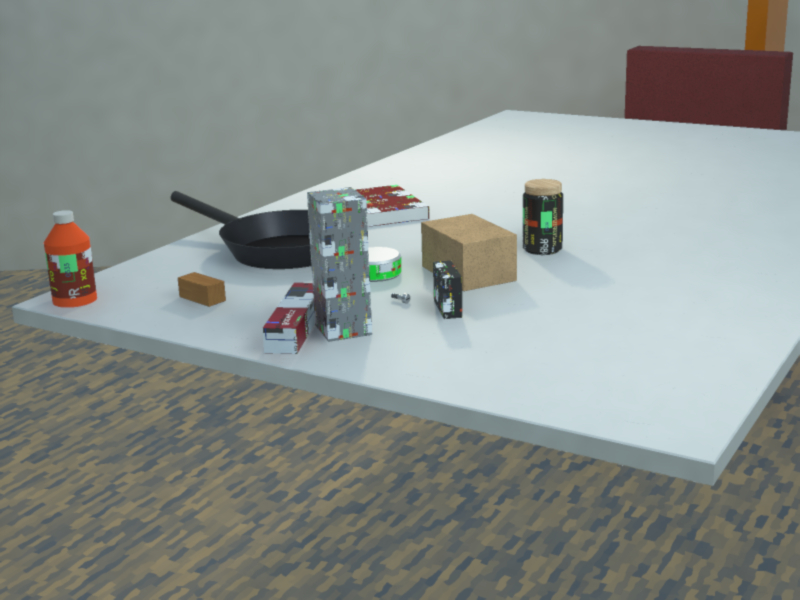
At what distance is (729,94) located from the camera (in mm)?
3214

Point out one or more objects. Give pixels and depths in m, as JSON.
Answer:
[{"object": "box", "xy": [447, 289], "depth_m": 1.640}, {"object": "jar", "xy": [542, 217], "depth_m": 1.898}]

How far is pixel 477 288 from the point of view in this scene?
5.825 feet

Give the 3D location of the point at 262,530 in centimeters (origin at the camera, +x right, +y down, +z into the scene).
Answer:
(-34.9, 58.5, 284.7)

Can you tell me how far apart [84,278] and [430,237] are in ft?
1.82

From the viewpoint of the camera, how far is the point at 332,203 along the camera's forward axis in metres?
1.52

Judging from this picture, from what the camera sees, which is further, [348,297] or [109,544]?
[109,544]

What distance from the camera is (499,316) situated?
165.9cm

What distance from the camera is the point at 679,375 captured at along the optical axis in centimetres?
144.0

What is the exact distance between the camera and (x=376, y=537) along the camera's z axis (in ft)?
9.18

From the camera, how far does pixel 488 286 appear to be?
178.4 cm

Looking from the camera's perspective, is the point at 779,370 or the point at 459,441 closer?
the point at 779,370

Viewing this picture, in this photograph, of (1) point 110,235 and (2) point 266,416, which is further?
(1) point 110,235

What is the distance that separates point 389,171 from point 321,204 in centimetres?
103.6

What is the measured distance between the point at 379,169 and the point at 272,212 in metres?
0.53

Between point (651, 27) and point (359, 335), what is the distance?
3.47m

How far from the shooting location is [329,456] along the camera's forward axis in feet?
10.53

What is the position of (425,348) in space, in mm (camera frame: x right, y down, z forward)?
(35, 67, 1553)
